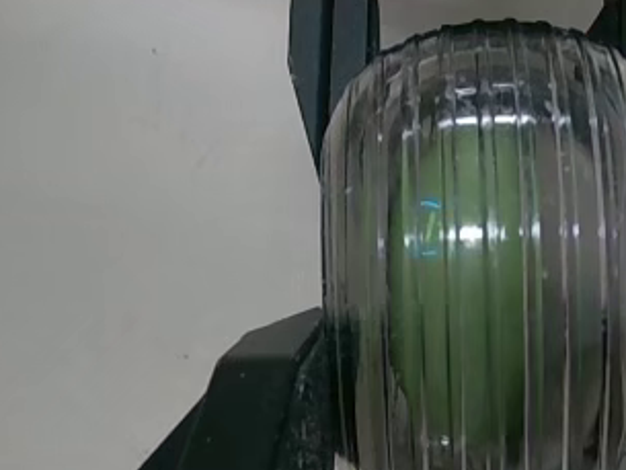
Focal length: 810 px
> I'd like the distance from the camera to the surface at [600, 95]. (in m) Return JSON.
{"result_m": 0.088}
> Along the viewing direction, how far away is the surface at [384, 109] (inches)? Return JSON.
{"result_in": 3.6}
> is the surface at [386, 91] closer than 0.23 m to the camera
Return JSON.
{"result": true}
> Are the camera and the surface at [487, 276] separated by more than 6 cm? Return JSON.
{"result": true}
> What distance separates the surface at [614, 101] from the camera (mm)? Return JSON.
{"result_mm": 88}
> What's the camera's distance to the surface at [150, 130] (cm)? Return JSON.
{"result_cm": 19.6}
